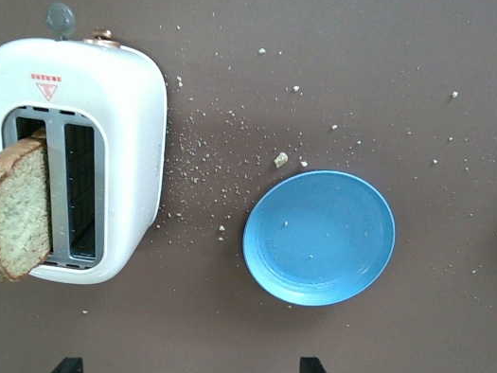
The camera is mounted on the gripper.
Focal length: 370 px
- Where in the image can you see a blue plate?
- 319,236
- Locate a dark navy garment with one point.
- There isn't a dark navy garment in this view.
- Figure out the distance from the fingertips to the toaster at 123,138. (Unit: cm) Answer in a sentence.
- That's about 21.0 cm.
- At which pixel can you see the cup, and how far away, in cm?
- I don't see any cup in this image.
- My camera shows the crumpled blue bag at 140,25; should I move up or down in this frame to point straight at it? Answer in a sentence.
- I can't spot any crumpled blue bag.
